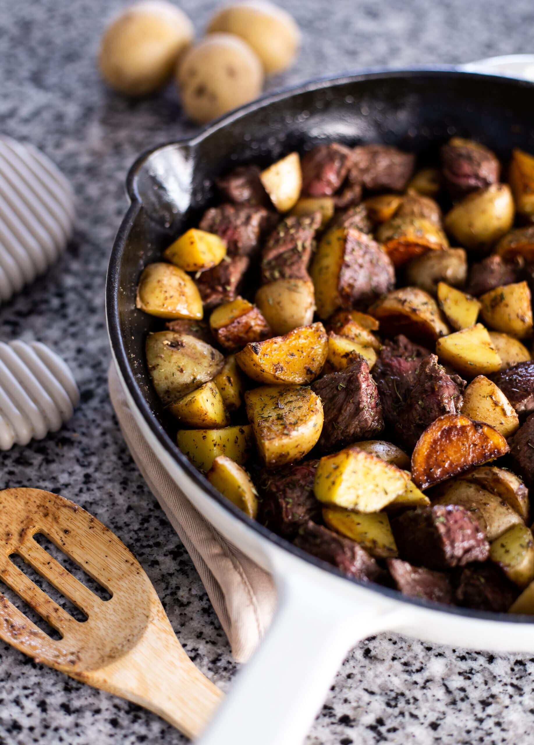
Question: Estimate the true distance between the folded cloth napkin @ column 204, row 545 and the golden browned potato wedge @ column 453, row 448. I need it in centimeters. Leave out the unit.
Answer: 10.9

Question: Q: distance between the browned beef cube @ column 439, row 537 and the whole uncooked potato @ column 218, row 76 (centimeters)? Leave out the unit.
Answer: 33.9

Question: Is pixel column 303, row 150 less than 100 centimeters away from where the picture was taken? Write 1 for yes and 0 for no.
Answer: 1

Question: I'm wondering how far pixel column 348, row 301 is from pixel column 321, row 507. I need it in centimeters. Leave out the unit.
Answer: 12.5

